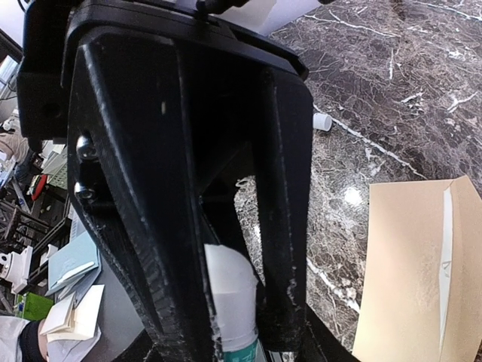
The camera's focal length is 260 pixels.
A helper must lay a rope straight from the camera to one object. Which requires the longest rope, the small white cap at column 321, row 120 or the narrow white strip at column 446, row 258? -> The small white cap
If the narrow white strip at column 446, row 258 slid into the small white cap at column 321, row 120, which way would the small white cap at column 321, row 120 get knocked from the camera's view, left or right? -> Left
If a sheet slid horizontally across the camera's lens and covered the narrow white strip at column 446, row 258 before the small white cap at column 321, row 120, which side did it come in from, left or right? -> Right
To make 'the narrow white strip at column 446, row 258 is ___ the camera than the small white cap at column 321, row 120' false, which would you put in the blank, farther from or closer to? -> Farther from
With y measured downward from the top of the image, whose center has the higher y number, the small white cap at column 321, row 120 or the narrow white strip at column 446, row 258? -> The narrow white strip
